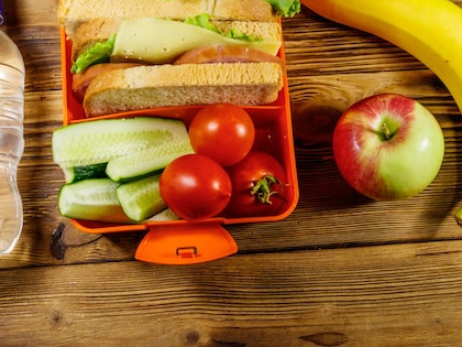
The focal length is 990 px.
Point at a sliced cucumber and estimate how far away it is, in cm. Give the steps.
Pixel: (111, 139)
Opposite edges: (53, 149), (185, 127)
Size in pixels = sqrt((185 - 53)^2 + (149 - 127)^2) = 134 px
Actual size ≈ 7.6 cm
Depth = focal length * actual size / size in pixels = 990 * 7.6 / 134 = 56.1 cm
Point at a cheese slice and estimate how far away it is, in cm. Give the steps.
Pixel: (172, 40)
Opposite edges: (114, 42), (279, 42)
Size in pixels = 279 - 114 = 165 px
Actual size ≈ 9.4 cm
Depth = focal length * actual size / size in pixels = 990 * 9.4 / 165 = 56.4 cm
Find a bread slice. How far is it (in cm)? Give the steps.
Pixel: (161, 9)
Opposite edges: (57, 11), (271, 7)
Size in pixels = sqrt((271 - 57)^2 + (11 - 7)^2) = 214 px
Actual size ≈ 12.3 cm
Depth = focal length * actual size / size in pixels = 990 * 12.3 / 214 = 56.9 cm
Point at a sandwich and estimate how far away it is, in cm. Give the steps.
Pixel: (173, 30)
Opposite edges: (58, 21), (281, 32)
Size in pixels = sqrt((281 - 58)^2 + (32 - 21)^2) = 223 px
Actual size ≈ 12.8 cm
Depth = focal length * actual size / size in pixels = 990 * 12.8 / 223 = 56.8 cm
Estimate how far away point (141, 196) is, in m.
0.560
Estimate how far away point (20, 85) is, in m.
0.618
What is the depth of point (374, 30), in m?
0.628
